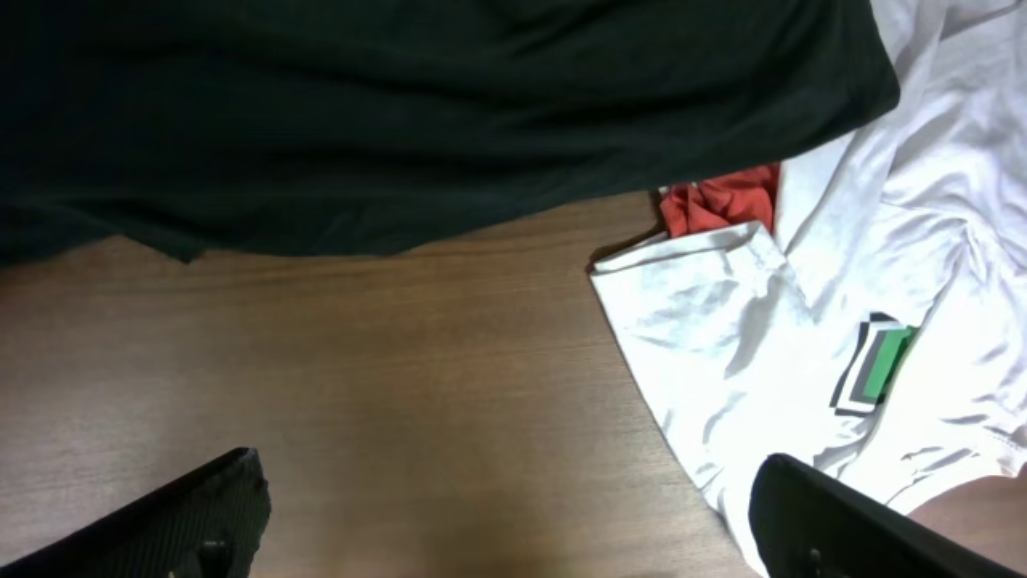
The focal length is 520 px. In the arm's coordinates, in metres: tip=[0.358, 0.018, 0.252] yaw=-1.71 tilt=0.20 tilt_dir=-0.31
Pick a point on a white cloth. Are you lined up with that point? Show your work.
White cloth: pixel (735, 313)
Spot straight below the gripper: (498, 249)
Error right in the picture ≈ 0.152 m
Error up in the picture ≈ -0.037 m
Picture right, in the arm's axes = (cos(yaw), sin(yaw)) = (cos(-1.71), sin(-1.71)) = (-0.139, -0.990)
Picture up, in the arm's axes = (-sin(yaw), cos(yaw)) = (0.990, -0.139)
Move = error right × picture right + error up × picture up = 0.152 × (-0.139, -0.990) + (-0.037) × (0.990, -0.139) = (-0.058, -0.145) m
New position = tip + move = (0.358, 0.018) + (-0.058, -0.145) = (0.300, -0.127) m
Distance to move = √((-0.058)² + (-0.145)²) = 0.156 m
Lined up (within 0.02 m)? 0.156 ≥ 0.02, so no
